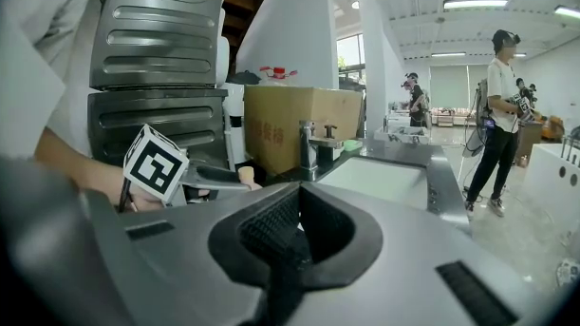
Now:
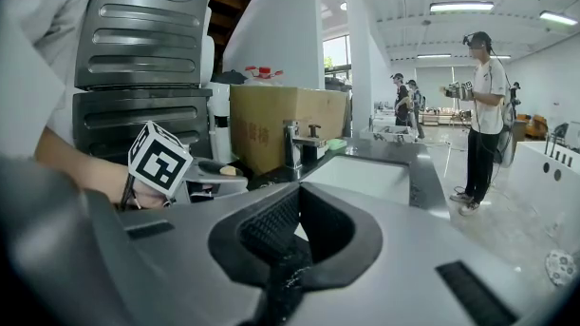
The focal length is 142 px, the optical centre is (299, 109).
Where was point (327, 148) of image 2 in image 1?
[342, 149]
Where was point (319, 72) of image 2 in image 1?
[333, 72]
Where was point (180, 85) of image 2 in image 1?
[195, 85]
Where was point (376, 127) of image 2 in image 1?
[391, 128]
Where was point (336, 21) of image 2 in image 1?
[349, 20]
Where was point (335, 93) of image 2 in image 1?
[350, 93]
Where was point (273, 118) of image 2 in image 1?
[288, 118]
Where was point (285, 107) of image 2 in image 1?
[300, 108]
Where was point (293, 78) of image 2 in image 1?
[307, 78]
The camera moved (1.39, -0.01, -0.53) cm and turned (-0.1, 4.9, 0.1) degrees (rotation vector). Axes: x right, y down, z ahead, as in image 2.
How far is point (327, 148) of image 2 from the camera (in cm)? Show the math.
Same point in image 1: (342, 149)
Lens distortion: small
With the camera's turn undone = (342, 149) rotated by (0.1, -4.9, -0.1) degrees = (329, 148)
Shift in x = 329 - 327 = 2 px, too small to triangulate
Depth ~ 64.0 cm
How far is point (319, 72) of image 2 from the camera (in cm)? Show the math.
Same point in image 1: (333, 72)
Lens distortion: small
With the camera's turn undone = (333, 72) rotated by (0.1, -4.9, -0.1) degrees = (320, 72)
Shift in x = 320 - 319 = 1 px, too small to triangulate
Depth ~ 111.8 cm
